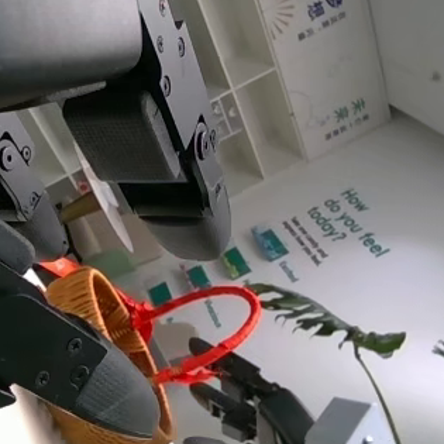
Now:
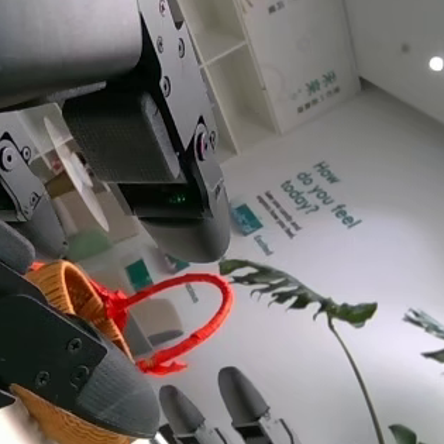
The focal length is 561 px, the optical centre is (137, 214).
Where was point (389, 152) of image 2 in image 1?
[419, 181]
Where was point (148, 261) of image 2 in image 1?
[171, 284]
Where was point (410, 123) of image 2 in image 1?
[441, 152]
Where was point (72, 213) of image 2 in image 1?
[96, 232]
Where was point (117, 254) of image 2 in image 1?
[142, 276]
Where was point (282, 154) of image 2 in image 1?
[309, 180]
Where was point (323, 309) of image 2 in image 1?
[349, 337]
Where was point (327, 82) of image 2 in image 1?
[356, 109]
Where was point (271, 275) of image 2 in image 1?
[296, 301]
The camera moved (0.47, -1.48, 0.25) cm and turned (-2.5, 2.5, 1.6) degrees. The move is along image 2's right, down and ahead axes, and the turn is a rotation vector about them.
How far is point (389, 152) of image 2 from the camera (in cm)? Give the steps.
Match in image 1: (419, 181)
Lens distortion: small
With the camera's turn undone = (419, 181) rotated by (2.5, -2.5, -1.6) degrees = (389, 150)
Disparity in y = 150 − 152 = -2 px, too small to triangulate
Depth by eye ≈ 353.6 cm
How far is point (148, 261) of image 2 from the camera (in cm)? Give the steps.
Match in image 1: (171, 284)
Lens distortion: small
With the camera's turn undone = (171, 284) rotated by (2.5, -2.5, -1.6) degrees = (148, 259)
Disparity in y = 259 − 261 = -2 px, too small to triangulate
Depth by eye ≈ 374.2 cm
